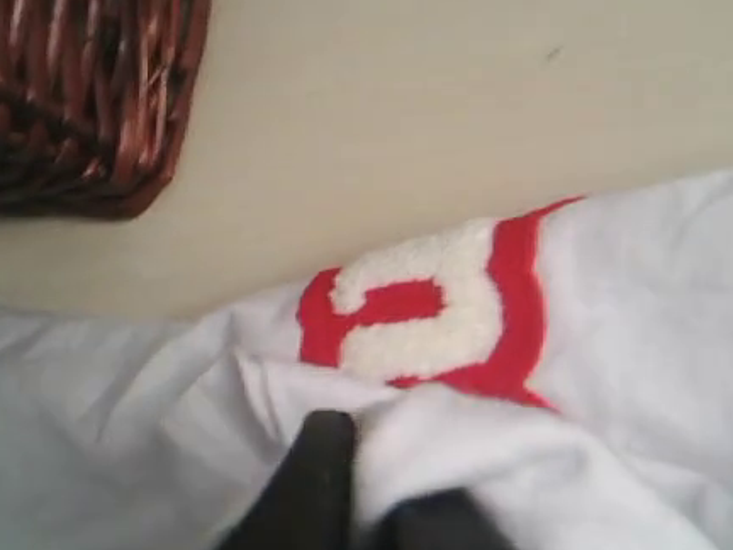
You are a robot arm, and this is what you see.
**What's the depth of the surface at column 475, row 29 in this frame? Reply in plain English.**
0.287 meters from the camera.

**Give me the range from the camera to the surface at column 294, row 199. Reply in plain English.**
It's 0.315 meters away.

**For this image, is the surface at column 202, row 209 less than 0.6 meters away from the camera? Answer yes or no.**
Yes

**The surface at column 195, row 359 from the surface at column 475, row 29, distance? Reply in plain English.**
0.146 meters or so.

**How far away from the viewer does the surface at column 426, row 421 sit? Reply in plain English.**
0.107 meters, roughly.

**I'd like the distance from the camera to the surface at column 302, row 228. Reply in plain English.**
Roughly 0.310 meters.

